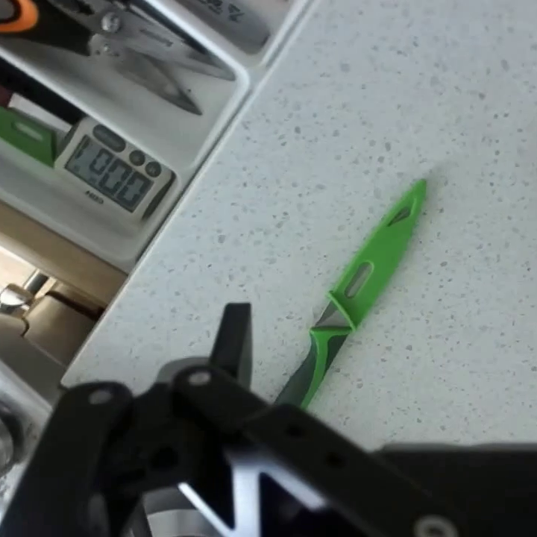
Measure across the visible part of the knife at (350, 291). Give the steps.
Physical size ≈ 2.7 cm
Opposite edges: (337, 283), (371, 305)
Size in the image = √((371 - 337)² + (305 - 283)²) = 40 px
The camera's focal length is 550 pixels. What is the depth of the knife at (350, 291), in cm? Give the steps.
Depth = focal length · physical size / size in the image = 550 · 2.7 / 40 = 37.1 cm
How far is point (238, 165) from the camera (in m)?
0.313
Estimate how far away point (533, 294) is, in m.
0.360
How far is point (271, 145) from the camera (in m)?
0.310
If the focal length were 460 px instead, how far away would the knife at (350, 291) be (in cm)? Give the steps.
Depth = focal length · physical size / size in the image = 460 · 2.7 / 40 = 31.1 cm
